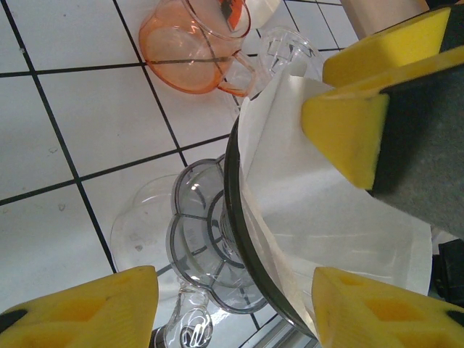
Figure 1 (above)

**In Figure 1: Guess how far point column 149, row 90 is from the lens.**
around 11.7 inches

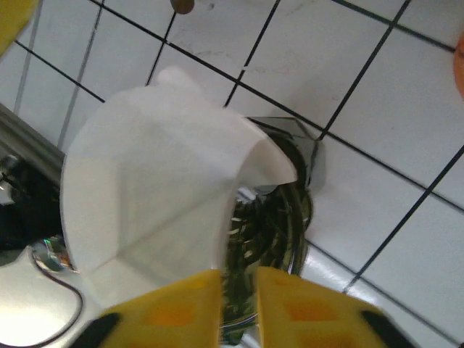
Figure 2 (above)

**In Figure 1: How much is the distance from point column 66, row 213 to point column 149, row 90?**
around 5.7 inches

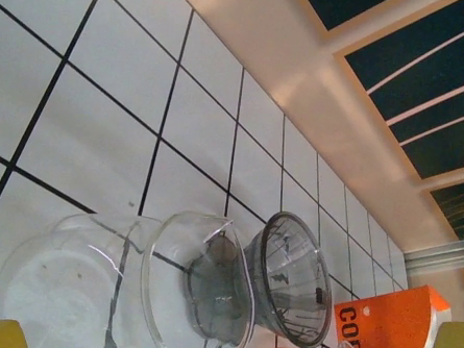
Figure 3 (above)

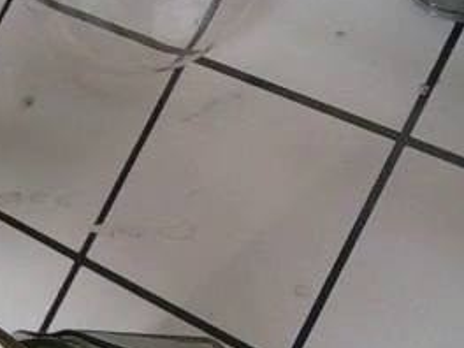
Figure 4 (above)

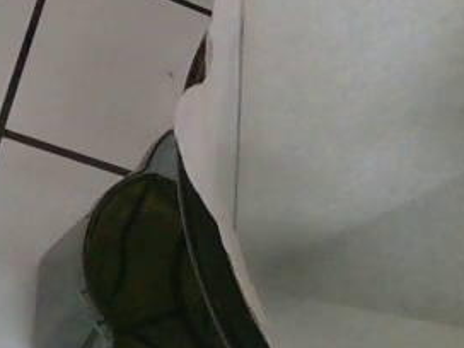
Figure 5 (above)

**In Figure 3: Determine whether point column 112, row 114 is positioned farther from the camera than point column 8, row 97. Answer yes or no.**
yes

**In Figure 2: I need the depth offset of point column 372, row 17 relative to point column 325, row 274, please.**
around -1.9 inches

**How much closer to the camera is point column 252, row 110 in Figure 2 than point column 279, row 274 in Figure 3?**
2.8 inches

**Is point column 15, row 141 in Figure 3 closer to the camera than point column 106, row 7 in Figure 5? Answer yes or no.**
yes

